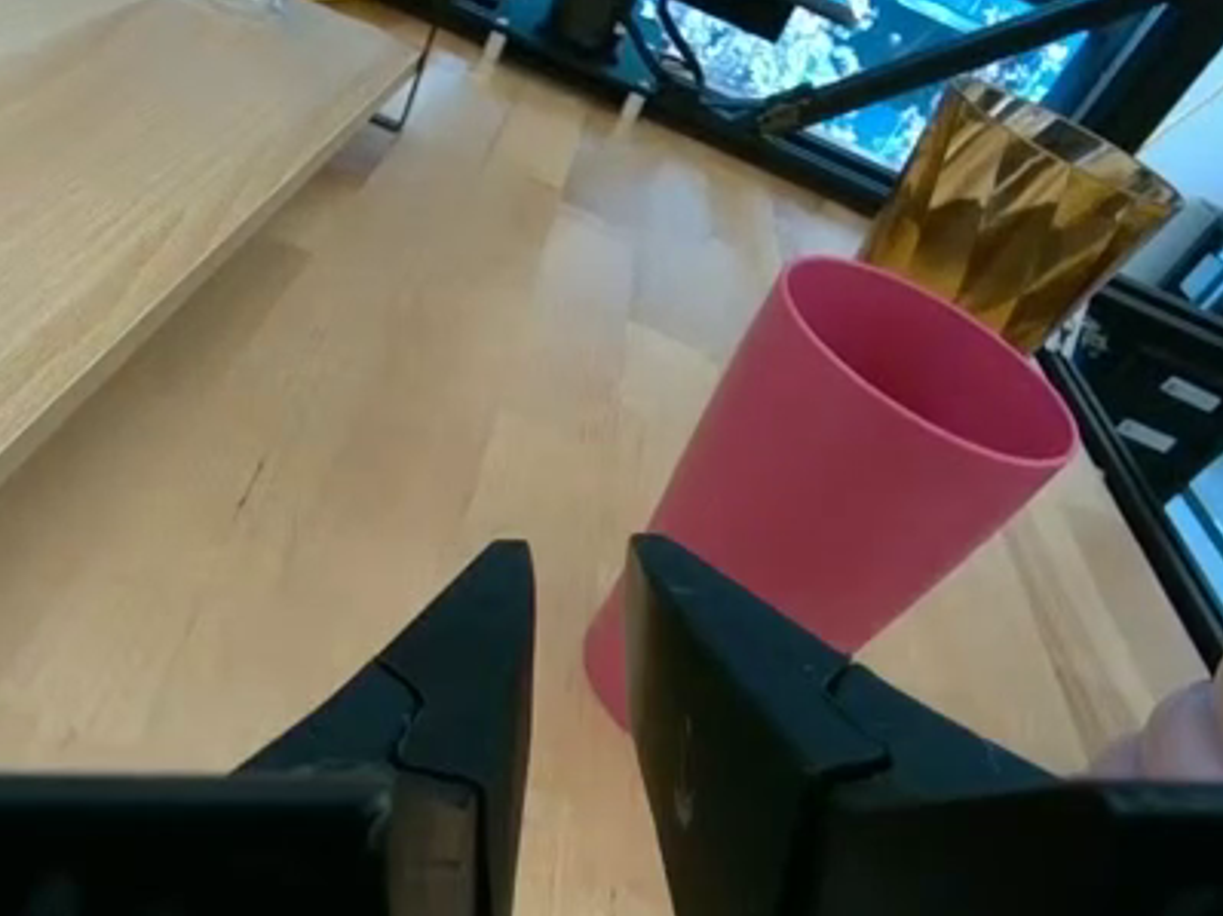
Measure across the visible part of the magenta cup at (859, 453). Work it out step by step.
Actual size ≈ 6.7 cm
Edges: (730, 369), (986, 537)
Size in the image = √((986 - 730)² + (537 - 369)²) = 306 px
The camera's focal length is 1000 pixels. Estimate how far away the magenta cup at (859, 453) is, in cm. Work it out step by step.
Depth = focal length · actual size / size in the image = 1000 · 6.7 / 306 = 21.9 cm
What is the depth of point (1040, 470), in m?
0.208
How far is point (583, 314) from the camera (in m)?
0.473
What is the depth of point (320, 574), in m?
0.294
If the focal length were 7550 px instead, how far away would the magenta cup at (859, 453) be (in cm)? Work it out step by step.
Depth = focal length · actual size / size in the image = 7550 · 6.7 / 306 = 165.3 cm
